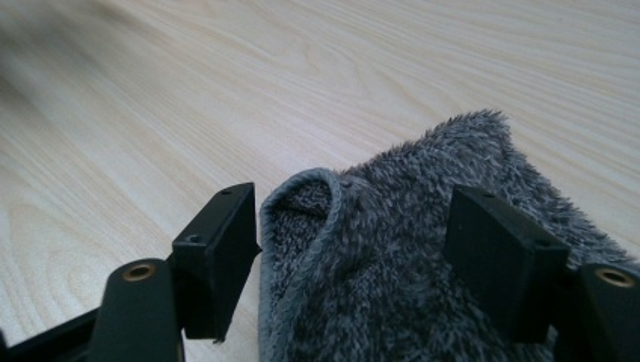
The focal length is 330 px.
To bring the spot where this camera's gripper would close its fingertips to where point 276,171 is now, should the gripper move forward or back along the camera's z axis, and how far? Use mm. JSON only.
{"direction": "forward", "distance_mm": 48}

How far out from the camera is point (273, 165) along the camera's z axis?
0.163 meters

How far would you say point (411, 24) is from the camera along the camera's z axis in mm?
234

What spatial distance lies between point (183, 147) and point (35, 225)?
0.237ft

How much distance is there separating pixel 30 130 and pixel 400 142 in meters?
0.202

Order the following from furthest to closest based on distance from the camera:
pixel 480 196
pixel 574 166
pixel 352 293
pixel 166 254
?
1. pixel 574 166
2. pixel 166 254
3. pixel 352 293
4. pixel 480 196

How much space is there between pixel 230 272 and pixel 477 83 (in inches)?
7.25

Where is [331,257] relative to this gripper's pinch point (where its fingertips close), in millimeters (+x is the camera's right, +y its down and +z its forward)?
(-5, 19, -4)

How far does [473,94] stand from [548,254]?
0.490ft

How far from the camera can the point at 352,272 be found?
0.111 metres

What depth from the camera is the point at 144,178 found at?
0.159m

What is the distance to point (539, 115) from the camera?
180 millimetres

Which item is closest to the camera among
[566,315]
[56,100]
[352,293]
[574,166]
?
[566,315]

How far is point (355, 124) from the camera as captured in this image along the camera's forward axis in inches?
7.00

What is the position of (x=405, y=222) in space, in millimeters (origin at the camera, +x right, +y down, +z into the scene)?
(28, 14, 108)

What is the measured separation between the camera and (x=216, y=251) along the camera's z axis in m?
0.067

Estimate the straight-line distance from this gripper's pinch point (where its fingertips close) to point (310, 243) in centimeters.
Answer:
2.2

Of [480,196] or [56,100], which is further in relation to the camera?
[56,100]

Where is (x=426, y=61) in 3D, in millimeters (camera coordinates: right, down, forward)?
(68, -77, 209)

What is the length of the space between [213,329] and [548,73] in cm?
23.2

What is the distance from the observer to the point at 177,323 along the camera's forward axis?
0.052 meters

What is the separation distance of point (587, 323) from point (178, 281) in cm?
7.3

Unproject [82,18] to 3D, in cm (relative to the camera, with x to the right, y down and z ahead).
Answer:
(-18.0, -12.3, 24.7)

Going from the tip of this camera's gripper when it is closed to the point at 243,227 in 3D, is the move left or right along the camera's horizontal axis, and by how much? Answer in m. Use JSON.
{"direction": "left", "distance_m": 0.029}

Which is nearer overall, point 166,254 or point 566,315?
point 566,315

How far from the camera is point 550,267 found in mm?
64

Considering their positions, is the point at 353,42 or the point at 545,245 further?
the point at 353,42
